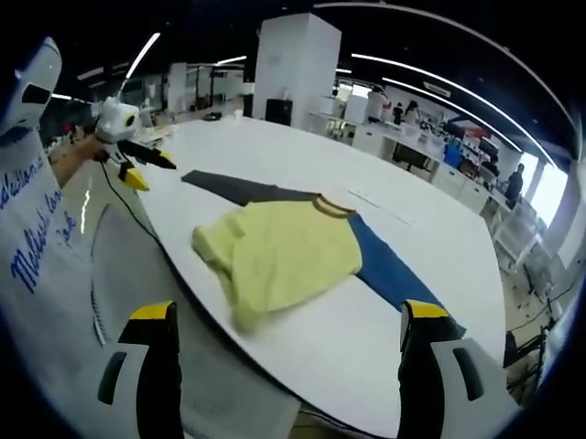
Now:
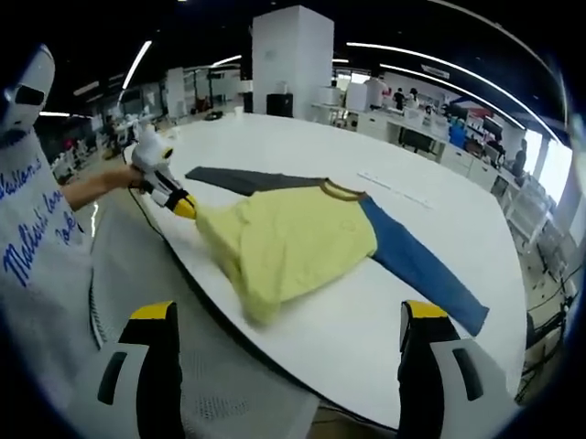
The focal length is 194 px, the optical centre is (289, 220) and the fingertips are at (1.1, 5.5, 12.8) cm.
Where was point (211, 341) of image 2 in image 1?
[202, 344]
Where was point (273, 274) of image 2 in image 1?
[263, 284]
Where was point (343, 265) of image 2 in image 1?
[329, 281]
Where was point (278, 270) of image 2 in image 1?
[268, 280]
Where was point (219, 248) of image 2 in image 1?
[212, 255]
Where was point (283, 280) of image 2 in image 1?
[272, 291]
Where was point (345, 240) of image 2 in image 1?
[332, 256]
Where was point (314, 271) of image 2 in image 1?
[301, 284]
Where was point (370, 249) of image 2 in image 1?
[355, 266]
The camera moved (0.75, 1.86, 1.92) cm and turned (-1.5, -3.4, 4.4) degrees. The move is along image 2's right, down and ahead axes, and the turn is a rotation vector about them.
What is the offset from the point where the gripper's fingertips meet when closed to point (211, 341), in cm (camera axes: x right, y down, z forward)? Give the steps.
Match in image 1: (202, 344)
Lens distortion: too large to triangulate
Estimated depth ≈ 22.6 cm
Right of the camera ≈ -11.3 cm
Down from the camera ≈ 17.6 cm
From the fingertips = (right, down, depth) - fingertips = (-11.3, 17.6, 22.6) - (1.1, 5.5, 12.8) = (-12.4, 12.1, 9.8) cm
Would the fingertips close on that exact spot? no
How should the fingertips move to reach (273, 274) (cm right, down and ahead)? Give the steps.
Match in image 1: (263, 284)
Lens distortion: small
With the camera's turn undone = (263, 284) rotated by (1.5, 3.4, -4.4) degrees = (280, 279)
Parallax in x = 280 - 273 = 7 px, too small to triangulate
Estimated depth ≈ 28.5 cm
Right of the camera ≈ -2.4 cm
Down from the camera ≈ 8.1 cm
From the fingertips = (right, down, depth) - fingertips = (-2.4, 8.1, 28.5) - (1.1, 5.5, 12.8) = (-3.5, 2.6, 15.7) cm
Would the fingertips close on that exact spot? no
